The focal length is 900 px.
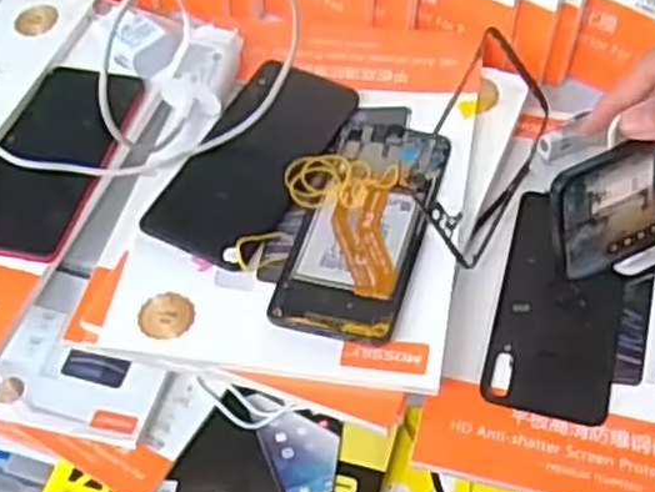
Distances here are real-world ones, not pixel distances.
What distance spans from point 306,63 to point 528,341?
0.805ft

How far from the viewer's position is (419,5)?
2.102ft

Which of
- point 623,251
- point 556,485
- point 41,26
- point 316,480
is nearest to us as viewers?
point 556,485

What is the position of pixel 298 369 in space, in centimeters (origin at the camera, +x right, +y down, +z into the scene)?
(-1.6, 6.9, 50.2)

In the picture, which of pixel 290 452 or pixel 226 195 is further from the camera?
pixel 290 452

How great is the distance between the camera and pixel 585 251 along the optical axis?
50.7 cm

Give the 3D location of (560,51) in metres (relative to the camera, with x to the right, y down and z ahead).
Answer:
(0.160, -0.133, 0.626)

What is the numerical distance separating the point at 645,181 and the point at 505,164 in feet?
0.357

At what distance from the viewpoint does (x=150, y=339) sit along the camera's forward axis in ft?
1.697

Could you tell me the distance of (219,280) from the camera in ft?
1.759

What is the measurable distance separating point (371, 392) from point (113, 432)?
0.491 metres

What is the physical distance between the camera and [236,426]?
0.916 metres

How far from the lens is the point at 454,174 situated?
0.558 meters

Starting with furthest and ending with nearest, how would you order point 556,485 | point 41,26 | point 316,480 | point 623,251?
point 316,480 > point 41,26 > point 623,251 > point 556,485

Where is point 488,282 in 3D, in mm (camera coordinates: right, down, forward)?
(98, 22, 545)

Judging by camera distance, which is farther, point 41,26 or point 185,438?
point 185,438

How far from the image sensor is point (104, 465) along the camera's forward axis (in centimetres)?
91.0

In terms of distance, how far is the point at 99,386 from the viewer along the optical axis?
0.943m

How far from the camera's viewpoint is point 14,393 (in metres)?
0.942

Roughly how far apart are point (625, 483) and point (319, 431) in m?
0.470

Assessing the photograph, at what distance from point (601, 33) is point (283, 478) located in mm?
516

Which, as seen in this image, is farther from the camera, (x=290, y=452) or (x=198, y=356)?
(x=290, y=452)

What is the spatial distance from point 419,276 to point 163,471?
48.6cm
